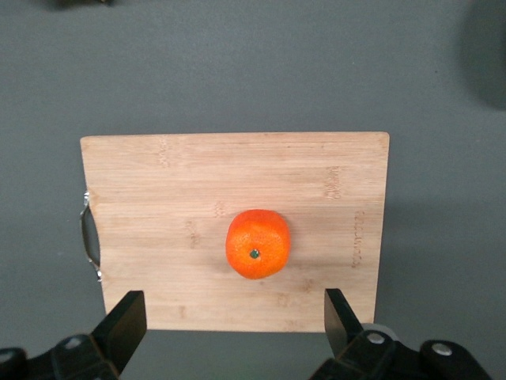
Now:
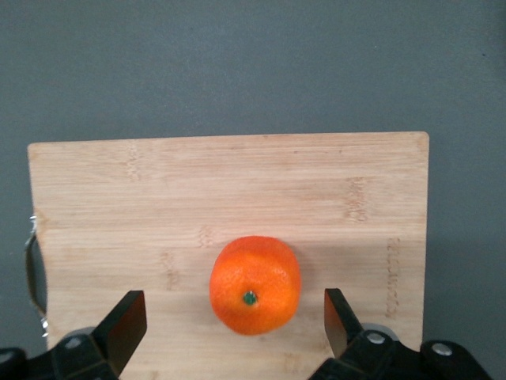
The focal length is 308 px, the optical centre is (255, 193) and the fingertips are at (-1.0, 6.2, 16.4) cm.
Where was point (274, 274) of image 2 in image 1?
[271, 237]
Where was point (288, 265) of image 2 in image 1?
[281, 231]
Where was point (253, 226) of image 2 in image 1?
[256, 202]
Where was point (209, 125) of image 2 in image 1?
[221, 123]
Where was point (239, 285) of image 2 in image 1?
[247, 245]
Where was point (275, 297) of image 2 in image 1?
[272, 253]
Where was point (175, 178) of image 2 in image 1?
[197, 165]
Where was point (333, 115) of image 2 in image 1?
[318, 117]
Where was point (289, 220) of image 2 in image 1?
[283, 197]
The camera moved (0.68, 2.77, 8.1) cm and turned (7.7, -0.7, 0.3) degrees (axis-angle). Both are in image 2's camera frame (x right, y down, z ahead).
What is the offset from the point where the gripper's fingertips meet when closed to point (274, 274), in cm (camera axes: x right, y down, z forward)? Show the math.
In image 1: (271, 237)
Lens distortion: small
Corrected for the turn = (271, 237) rotated by (-7.7, 0.7, -0.3) degrees = (276, 280)
Parallax in y = 280 - 274 = 6 px, too small to triangulate
Estimated depth ≈ 20.3 cm
Right of the camera = (x - centre x) × depth / focal length = (274 - 255) × 20.3 / 308 = 1.3 cm
Down from the camera = (y - centre y) × depth / focal length = (274 - 193) × 20.3 / 308 = 5.3 cm
From the fingertips = (right, down, depth) - fingertips = (1.3, 5.3, 20.3) - (-1.0, 6.2, 16.4) = (2.3, -0.9, 3.9) cm
Between the fingers? no
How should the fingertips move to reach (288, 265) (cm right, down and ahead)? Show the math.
In image 1: (281, 231)
Lens distortion: small
Corrected for the turn = (281, 231) rotated by (-7.7, 0.7, -0.3) degrees = (286, 274)
Parallax in y = 274 - 265 = 9 px, too small to triangulate
Estimated depth ≈ 21.4 cm
Right of the camera = (x - centre x) × depth / focal length = (288 - 255) × 21.4 / 308 = 2.3 cm
Down from the camera = (y - centre y) × depth / focal length = (265 - 193) × 21.4 / 308 = 5.0 cm
From the fingertips = (right, down, depth) - fingertips = (2.3, 5.0, 21.4) - (-1.0, 6.2, 16.4) = (3.3, -1.2, 5.0) cm
Between the fingers? no
